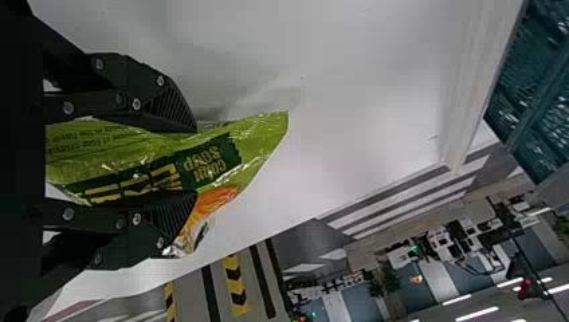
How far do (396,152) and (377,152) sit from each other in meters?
0.043

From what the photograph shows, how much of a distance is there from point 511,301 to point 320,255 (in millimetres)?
6587

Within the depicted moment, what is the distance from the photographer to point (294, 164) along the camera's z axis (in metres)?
0.377

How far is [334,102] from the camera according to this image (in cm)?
28.7

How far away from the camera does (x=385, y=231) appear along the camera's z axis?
20.480ft

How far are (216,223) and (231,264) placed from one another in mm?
2067

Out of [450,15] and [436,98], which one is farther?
[436,98]

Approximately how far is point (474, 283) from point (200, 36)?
49.058 ft

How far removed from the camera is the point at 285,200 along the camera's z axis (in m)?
0.481

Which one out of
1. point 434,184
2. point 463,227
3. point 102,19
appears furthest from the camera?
point 463,227

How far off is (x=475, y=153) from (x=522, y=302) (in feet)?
24.538

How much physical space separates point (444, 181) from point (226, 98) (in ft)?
14.714

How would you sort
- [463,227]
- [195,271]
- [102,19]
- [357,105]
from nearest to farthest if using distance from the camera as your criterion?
[102,19], [357,105], [195,271], [463,227]

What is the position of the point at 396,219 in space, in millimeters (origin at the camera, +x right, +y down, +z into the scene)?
(2021, 1123, 5472)

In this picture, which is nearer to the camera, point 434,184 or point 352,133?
point 352,133

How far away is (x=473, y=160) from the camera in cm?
354.7

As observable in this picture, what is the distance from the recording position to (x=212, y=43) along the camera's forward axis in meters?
0.188

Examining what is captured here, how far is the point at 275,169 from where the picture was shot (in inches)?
14.66

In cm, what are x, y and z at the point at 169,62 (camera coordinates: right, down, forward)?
(-7.8, -6.4, 19.0)

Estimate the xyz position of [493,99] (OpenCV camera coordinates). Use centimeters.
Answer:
(25.1, -7.4, 35.6)

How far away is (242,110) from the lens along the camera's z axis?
25.4 centimetres

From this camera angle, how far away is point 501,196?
5733 millimetres

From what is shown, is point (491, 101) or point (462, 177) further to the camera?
point (462, 177)
